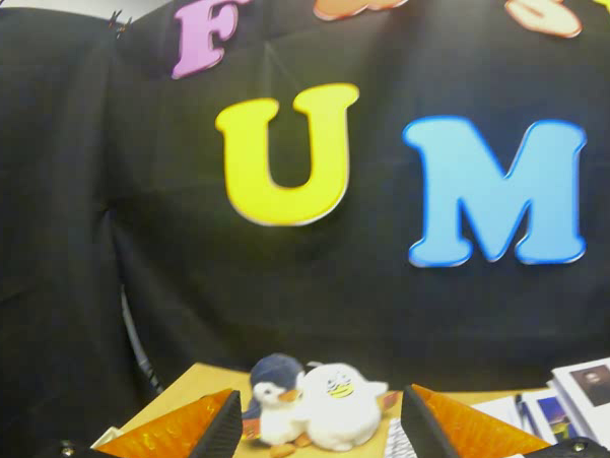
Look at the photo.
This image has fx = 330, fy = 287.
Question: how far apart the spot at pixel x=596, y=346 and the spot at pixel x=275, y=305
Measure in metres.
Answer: Approx. 0.752 metres.

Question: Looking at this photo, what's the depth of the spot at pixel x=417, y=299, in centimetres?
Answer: Approx. 61.8 centimetres.

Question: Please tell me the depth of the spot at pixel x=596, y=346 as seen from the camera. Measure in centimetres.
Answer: Approx. 45.4 centimetres.

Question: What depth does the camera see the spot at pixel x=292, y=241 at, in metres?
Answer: Approx. 0.715 metres.

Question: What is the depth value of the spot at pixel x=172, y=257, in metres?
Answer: Approx. 0.886 metres.

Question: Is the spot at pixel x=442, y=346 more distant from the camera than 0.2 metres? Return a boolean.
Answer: True

